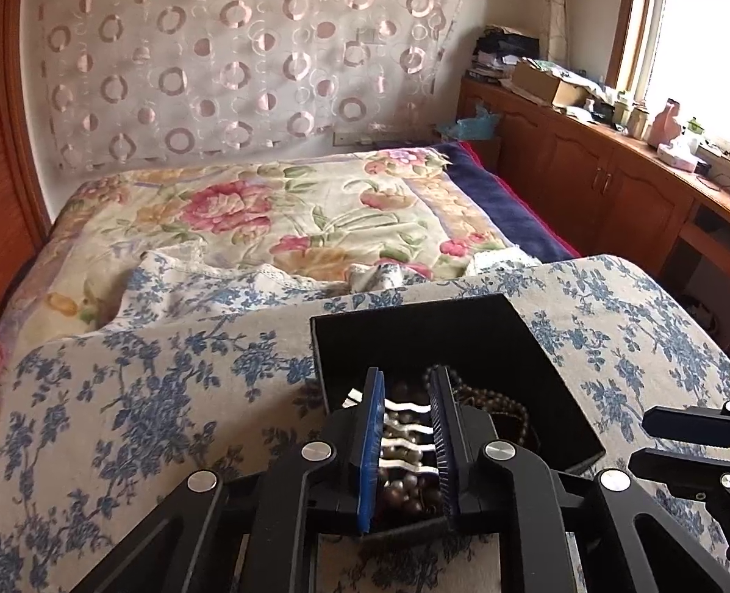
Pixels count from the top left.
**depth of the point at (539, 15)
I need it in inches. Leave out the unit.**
60.9

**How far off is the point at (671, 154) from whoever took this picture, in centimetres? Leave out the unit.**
93.9

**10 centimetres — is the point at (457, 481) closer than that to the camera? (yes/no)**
yes

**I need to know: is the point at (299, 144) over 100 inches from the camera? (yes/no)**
no

